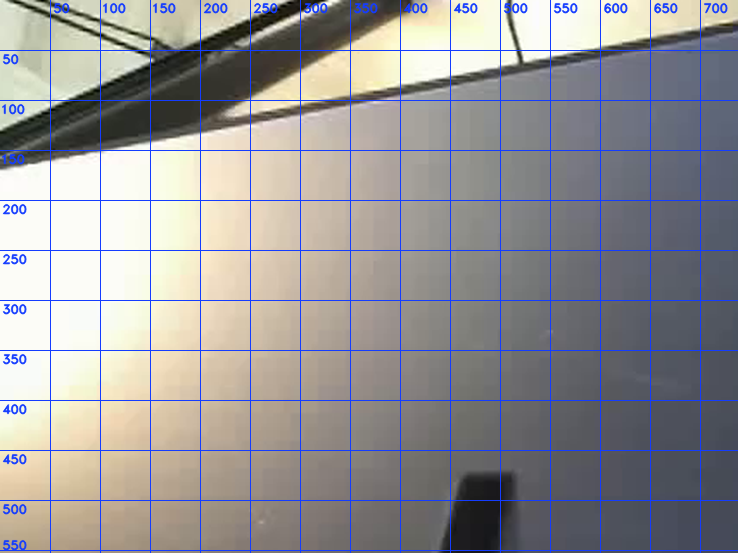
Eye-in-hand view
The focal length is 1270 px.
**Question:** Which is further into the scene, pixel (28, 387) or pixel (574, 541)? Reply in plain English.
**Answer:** Pixel (28, 387) is the more distant one.

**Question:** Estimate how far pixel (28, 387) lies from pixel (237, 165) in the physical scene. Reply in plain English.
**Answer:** Just about 20.8 centimeters.

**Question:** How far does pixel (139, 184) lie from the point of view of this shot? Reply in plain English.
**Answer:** 68.7 centimeters from the camera.

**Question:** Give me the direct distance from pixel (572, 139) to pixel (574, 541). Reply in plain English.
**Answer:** About 22.5 centimeters, straight-line.

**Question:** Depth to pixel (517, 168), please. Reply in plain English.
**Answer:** 60.1 centimeters from the camera.

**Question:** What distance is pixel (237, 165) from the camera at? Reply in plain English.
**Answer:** 66.0 centimeters.

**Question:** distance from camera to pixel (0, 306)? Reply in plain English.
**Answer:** I'd estimate 75.6 centimeters.

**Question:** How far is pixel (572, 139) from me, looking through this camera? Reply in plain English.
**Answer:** That's 58.4 centimeters.

